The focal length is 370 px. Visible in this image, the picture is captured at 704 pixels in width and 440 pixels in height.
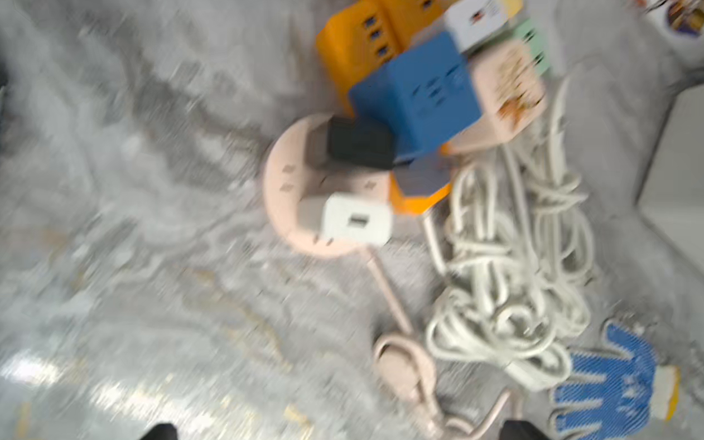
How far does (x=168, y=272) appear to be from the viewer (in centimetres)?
26.8

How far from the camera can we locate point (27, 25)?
0.235 m

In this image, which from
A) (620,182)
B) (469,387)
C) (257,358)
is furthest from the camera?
(620,182)

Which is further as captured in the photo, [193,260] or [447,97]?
[193,260]

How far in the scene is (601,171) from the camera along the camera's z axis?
442 mm

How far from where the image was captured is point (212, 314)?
280mm

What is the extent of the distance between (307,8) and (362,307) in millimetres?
236

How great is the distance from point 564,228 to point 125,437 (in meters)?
0.420

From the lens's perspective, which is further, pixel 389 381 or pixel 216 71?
pixel 389 381

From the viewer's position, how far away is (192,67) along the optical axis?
10.77 inches

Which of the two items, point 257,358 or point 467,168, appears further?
point 467,168

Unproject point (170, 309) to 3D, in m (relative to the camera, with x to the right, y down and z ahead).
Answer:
(-0.133, 0.062, 0.269)

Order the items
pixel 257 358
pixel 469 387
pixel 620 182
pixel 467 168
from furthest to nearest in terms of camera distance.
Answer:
pixel 620 182
pixel 469 387
pixel 467 168
pixel 257 358

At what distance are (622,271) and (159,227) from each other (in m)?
0.506

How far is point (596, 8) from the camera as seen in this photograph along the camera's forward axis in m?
0.434

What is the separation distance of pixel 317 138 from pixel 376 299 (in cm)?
14.5

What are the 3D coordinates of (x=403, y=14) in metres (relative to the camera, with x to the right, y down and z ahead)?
(0.041, -0.153, 0.307)

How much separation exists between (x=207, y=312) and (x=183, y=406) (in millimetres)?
68

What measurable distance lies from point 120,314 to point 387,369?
0.214 metres

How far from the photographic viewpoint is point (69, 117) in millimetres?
244

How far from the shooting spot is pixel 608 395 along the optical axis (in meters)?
0.454

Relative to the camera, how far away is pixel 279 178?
275 mm

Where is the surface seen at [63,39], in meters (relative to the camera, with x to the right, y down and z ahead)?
(-0.187, -0.109, 0.243)
